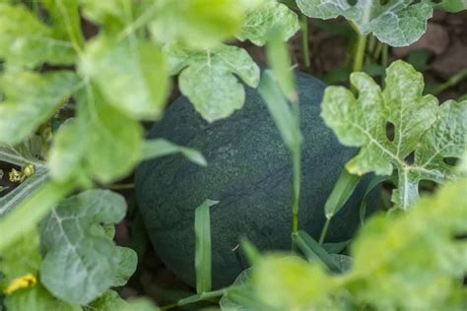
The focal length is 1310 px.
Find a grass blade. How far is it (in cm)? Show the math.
Position in the image: (203, 246)
Edges: (202, 292), (206, 200)
Apparent size = sqrt((206 - 202)**2 + (292 - 200)**2) = 92 px
Actual size ~ 8.8 cm
Depth = focal length * actual size / apparent size = 1310 * 8.8 / 92 = 125.3 cm
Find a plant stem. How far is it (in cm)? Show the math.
Position in the image: (296, 170)
Edges: (295, 234), (297, 102)
Apparent size = sqrt((297 - 295)**2 + (234 - 102)**2) = 132 px
Actual size ~ 11.2 cm
Depth = focal length * actual size / apparent size = 1310 * 11.2 / 132 = 111.2 cm
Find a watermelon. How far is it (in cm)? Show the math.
Position in the image: (241, 183)
Edges: (143, 215), (354, 150)
Apparent size = sqrt((354 - 143)**2 + (215 - 150)**2) = 221 px
Actual size ~ 22.8 cm
Depth = focal length * actual size / apparent size = 1310 * 22.8 / 221 = 135.1 cm
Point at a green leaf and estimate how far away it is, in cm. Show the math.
Position in the image: (84, 247)
Edges: (75, 302), (94, 190)
Apparent size = sqrt((94 - 75)**2 + (302 - 190)**2) = 114 px
Actual size ~ 10.2 cm
Depth = focal length * actual size / apparent size = 1310 * 10.2 / 114 = 117.2 cm
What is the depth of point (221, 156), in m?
1.343
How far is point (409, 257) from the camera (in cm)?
97.7
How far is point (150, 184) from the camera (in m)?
1.403
